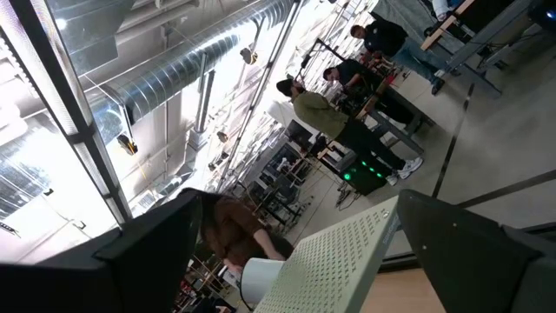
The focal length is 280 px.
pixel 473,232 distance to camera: 0.072 m
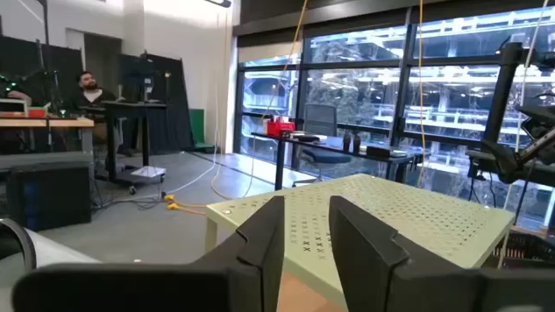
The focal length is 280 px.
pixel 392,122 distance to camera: 3.403 m
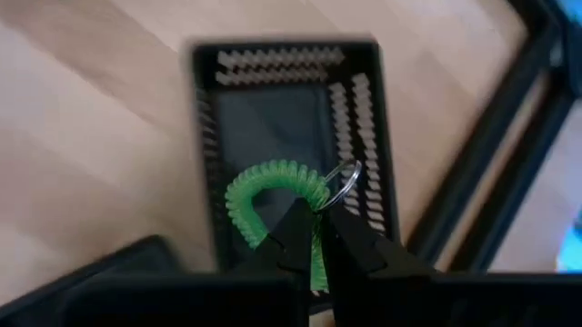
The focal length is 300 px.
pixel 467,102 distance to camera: 0.271 m
